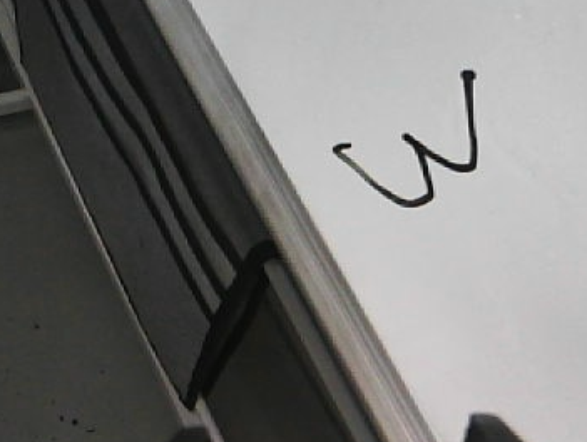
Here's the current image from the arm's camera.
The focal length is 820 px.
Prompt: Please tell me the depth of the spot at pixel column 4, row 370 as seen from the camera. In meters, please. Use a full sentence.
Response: The z-distance from the camera to the spot at pixel column 4, row 370 is 1.125 m.

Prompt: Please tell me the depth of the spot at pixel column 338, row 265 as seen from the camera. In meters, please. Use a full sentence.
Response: The z-distance from the camera to the spot at pixel column 338, row 265 is 0.342 m.

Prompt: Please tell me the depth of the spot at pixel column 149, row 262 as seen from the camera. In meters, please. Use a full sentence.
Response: The z-distance from the camera to the spot at pixel column 149, row 262 is 0.639 m.

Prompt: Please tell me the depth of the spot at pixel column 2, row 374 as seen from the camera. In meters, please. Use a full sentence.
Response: The z-distance from the camera to the spot at pixel column 2, row 374 is 1.123 m.

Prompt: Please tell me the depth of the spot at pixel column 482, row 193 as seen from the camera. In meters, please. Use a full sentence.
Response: The z-distance from the camera to the spot at pixel column 482, row 193 is 0.306 m.

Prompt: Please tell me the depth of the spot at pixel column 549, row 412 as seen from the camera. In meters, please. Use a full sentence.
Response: The z-distance from the camera to the spot at pixel column 549, row 412 is 0.287 m.

